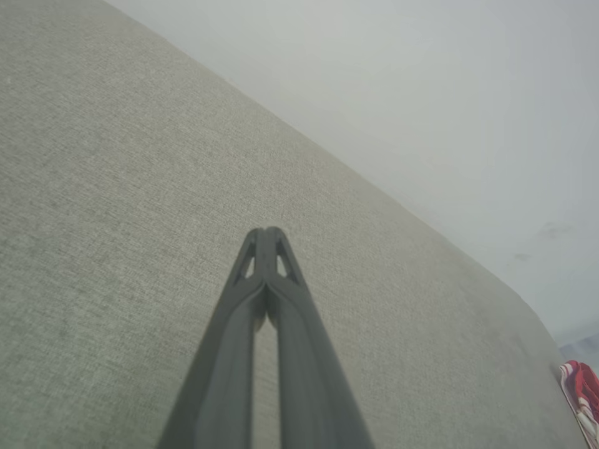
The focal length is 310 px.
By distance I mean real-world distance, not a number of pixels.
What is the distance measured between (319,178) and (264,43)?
34.2 centimetres

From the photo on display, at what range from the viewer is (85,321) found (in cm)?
14.5

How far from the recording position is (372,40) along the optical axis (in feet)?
1.759

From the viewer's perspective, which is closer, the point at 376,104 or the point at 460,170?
the point at 376,104

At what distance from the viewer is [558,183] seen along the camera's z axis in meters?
0.684

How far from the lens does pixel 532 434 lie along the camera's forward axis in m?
0.332

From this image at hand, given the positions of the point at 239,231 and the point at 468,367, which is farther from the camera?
the point at 468,367

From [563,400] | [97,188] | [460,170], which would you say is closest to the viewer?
[97,188]

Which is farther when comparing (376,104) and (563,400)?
(376,104)

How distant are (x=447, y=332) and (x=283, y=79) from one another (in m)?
0.510

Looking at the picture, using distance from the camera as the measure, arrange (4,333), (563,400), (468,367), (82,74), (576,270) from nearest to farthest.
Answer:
1. (4,333)
2. (82,74)
3. (468,367)
4. (563,400)
5. (576,270)

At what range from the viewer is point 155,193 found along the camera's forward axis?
210 millimetres

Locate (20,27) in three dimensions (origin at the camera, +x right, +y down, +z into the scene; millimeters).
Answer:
(-232, -165, 225)

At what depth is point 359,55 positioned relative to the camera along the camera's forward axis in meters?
0.553

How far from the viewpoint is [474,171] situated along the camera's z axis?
684 mm

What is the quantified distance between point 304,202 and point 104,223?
0.188 m

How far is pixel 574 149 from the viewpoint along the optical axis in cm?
63.3

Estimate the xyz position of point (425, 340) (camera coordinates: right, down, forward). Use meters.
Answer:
(0.121, 0.112, 0.302)

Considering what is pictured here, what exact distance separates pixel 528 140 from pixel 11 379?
2.672 ft

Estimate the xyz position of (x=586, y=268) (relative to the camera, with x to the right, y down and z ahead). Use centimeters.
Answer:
(77.3, 11.9, 83.7)

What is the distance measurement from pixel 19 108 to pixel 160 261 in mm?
138

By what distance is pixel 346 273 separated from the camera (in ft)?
0.944

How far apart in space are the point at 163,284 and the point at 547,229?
90.6 centimetres
